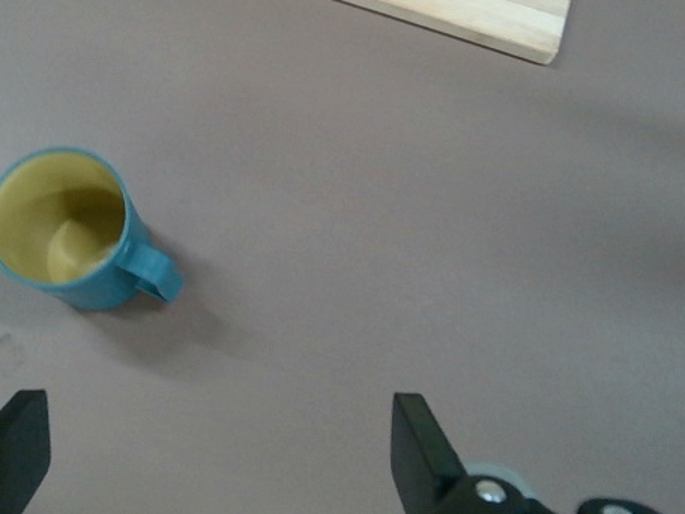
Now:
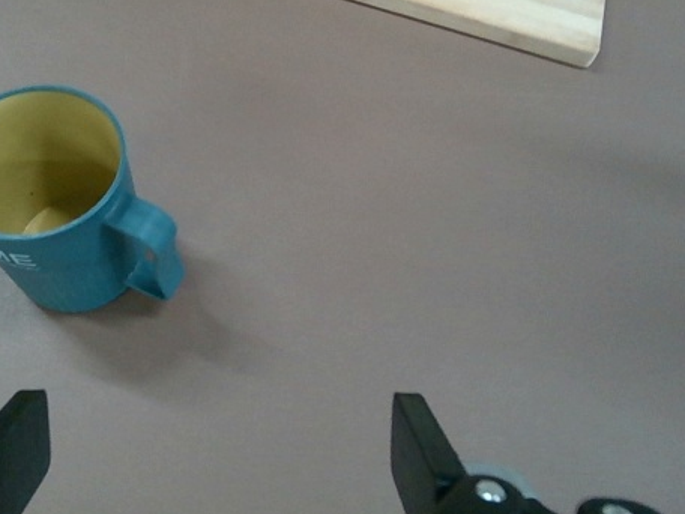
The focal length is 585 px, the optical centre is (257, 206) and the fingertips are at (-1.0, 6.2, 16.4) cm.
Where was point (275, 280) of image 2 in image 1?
[261, 278]
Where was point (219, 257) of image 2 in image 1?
[214, 259]
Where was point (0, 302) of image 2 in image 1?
[40, 302]
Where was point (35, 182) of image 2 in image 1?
[57, 205]
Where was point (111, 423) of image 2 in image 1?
[131, 397]
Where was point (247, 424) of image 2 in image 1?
[240, 398]
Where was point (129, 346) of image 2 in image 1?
[142, 335]
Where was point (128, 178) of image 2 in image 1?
[132, 224]
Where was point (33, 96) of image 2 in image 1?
[50, 158]
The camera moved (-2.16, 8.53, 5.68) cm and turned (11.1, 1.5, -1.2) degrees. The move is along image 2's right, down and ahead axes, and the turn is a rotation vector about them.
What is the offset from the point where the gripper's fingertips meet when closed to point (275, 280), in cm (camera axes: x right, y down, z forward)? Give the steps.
In image 1: (261, 278)
Lens distortion: small
Without the rotation = (261, 278) rotated by (-11.1, -1.5, 1.2) degrees = (243, 397)
Shift in y = 397 - 280 = 117 px
Pixels from centre = 397 - 206 = 191 px
Depth = (focal length * move down - pixels from centre * move ahead) / shift = (585 * 8.53 - 191 * 5.68) / 117 = (4990.05 - 1084.88) / 117 = 3905.17 / 117 = 33.4 cm
Right of the camera = (x - centre x) * depth / focal length = (275 - 257) * 33.4 / 585 = 1.0 cm
Down from the camera = (y - centre y) * depth / focal length = (280 - 206) * 33.4 / 585 = 4.2 cm
Offset = (right, down, depth) - fingertips = (1.0, 4.2, 33.4) - (-1.0, 6.2, 16.4) = (2.0, -2.0, 17.0) cm
Between the fingers? no
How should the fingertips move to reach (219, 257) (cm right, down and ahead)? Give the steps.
In image 1: (214, 259)
Lens distortion: small
Without the rotation = (214, 259) rotated by (-11.1, -1.5, 1.2) degrees = (194, 376)
Shift in y = 376 - 257 = 119 px
Pixels from centre = 376 - 206 = 170 px
Depth = (focal length * move down - pixels from centre * move ahead) / shift = (585 * 8.53 - 170 * 5.68) / 119 = (4990.05 - 965.6) / 119 = 4024.45 / 119 = 33.8 cm
Right of the camera = (x - centre x) * depth / focal length = (219 - 257) * 33.8 / 585 = -2.2 cm
Down from the camera = (y - centre y) * depth / focal length = (257 - 206) * 33.8 / 585 = 2.9 cm
Offset = (right, down, depth) - fingertips = (-2.2, 2.9, 33.8) - (-1.0, 6.2, 16.4) = (-1.2, -3.3, 17.4) cm
Between the fingers? no
